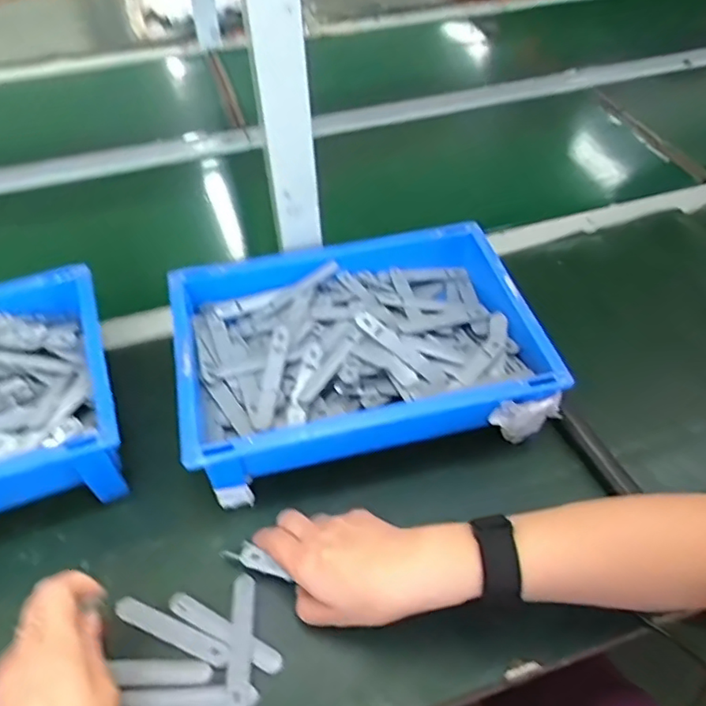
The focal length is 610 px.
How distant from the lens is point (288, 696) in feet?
1.363

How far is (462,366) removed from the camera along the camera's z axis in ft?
1.744

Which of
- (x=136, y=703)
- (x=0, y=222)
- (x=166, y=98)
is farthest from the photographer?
(x=0, y=222)

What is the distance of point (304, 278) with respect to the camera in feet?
1.910

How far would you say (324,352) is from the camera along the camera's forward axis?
52.0 cm

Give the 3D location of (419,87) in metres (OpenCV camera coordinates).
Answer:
(0.149, -0.594, 1.353)

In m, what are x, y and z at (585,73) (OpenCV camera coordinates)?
(0.421, -0.505, 1.095)

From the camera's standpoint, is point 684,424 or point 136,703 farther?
point 684,424

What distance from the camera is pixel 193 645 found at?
16.93 inches

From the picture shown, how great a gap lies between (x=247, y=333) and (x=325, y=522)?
7.73 inches

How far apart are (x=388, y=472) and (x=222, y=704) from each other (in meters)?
0.211

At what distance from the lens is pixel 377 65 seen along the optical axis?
132.2cm

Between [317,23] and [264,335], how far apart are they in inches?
37.08

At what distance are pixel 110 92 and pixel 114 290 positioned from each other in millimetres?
791

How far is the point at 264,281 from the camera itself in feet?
1.912

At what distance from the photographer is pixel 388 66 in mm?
1315

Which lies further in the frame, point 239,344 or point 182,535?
point 239,344

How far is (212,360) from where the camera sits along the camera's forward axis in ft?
1.756

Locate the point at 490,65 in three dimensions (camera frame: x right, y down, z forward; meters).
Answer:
(0.340, -0.710, 1.493)

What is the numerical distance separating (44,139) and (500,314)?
1.357 m

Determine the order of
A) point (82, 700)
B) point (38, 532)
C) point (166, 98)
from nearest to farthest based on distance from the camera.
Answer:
point (82, 700)
point (38, 532)
point (166, 98)

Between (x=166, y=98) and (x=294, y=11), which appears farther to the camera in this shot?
(x=166, y=98)

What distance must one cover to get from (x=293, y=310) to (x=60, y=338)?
205 mm
